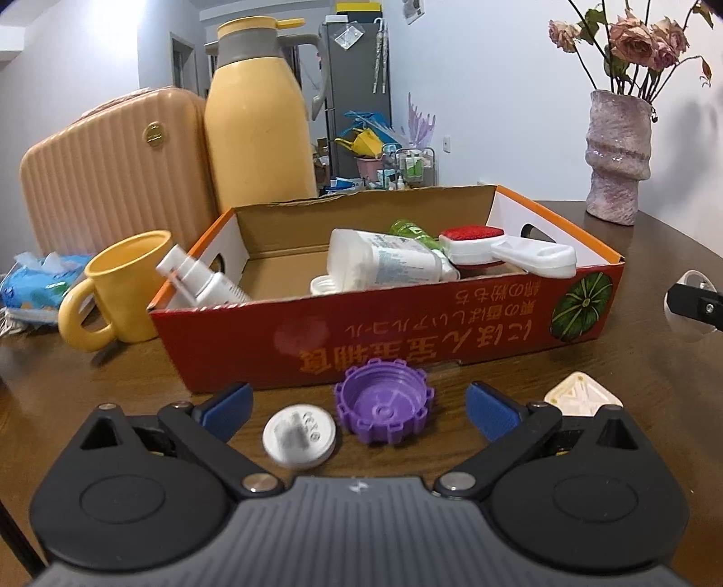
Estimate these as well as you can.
- direct distance the spray bottle @ (198, 280)–the red-topped brush @ (474, 243): 0.207 m.
- direct distance the white round lid @ (301, 434)–the orange cardboard box @ (389, 334): 0.075 m.
- direct distance the yellow mug @ (121, 289)–the ribbed peach case @ (113, 166): 0.205 m.
- direct distance the yellow thermos jug @ (259, 117)–the purple cap @ (384, 401): 0.338 m.
- the red-topped brush depth: 0.255 m.
